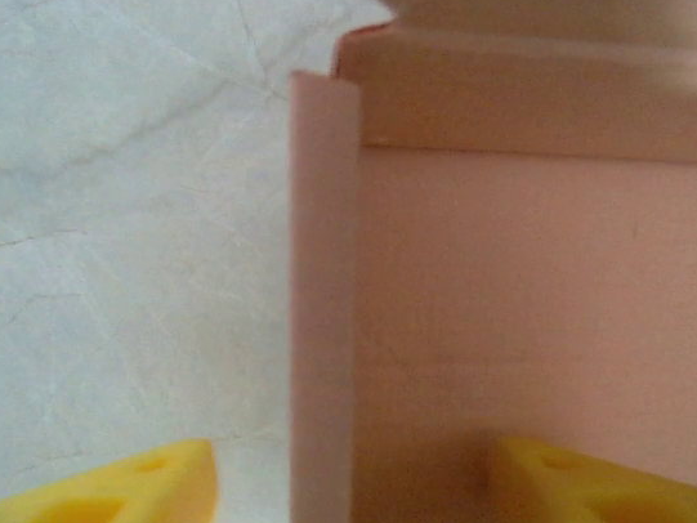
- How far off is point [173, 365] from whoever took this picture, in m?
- I'd say 0.129m.
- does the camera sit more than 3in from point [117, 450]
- yes
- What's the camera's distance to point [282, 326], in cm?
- Estimated at 13.1cm.
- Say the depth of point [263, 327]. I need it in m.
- Approximately 0.131m.
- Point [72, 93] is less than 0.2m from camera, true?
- yes
